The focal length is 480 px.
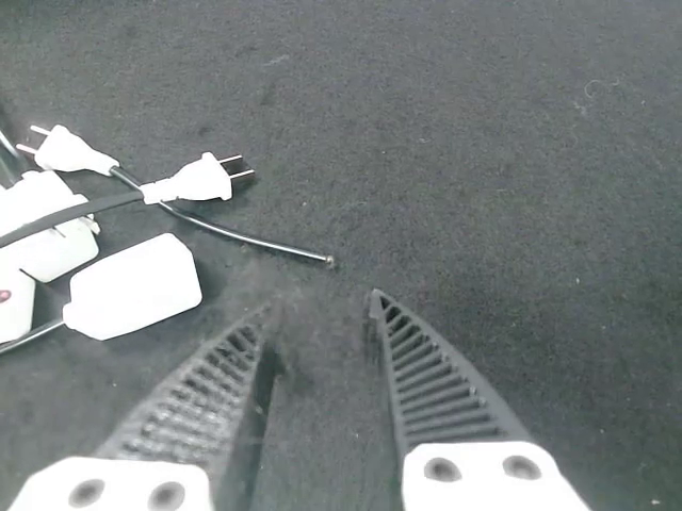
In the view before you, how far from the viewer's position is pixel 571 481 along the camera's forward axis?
166mm

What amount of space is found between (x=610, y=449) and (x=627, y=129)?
0.15m

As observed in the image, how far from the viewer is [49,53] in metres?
0.30

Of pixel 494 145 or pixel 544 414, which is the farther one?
pixel 494 145

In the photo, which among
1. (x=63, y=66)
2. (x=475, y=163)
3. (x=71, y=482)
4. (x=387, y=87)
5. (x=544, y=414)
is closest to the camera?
(x=71, y=482)

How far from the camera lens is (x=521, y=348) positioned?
18.8 centimetres

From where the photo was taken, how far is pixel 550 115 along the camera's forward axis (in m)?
0.24

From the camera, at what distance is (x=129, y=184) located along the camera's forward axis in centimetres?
24.2

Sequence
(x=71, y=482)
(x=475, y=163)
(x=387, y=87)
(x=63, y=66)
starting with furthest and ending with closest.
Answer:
(x=63, y=66) > (x=387, y=87) > (x=475, y=163) > (x=71, y=482)

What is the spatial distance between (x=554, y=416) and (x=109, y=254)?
0.658ft

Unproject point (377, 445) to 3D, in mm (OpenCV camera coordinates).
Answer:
(16, 72, 178)

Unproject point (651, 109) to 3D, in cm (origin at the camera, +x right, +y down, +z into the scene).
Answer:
(15.2, -6.7, 23.3)

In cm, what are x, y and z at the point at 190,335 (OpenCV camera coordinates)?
(-6.1, 3.7, 20.5)

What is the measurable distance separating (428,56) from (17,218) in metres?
0.22

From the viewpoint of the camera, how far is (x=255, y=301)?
209 millimetres

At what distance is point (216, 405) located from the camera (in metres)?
0.10

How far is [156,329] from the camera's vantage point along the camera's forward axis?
209 millimetres

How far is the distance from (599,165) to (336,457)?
0.17 metres

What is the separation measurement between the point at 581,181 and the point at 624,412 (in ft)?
0.33

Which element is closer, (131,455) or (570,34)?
(131,455)

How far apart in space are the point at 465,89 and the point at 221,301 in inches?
6.42

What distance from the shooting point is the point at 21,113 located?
0.920 ft
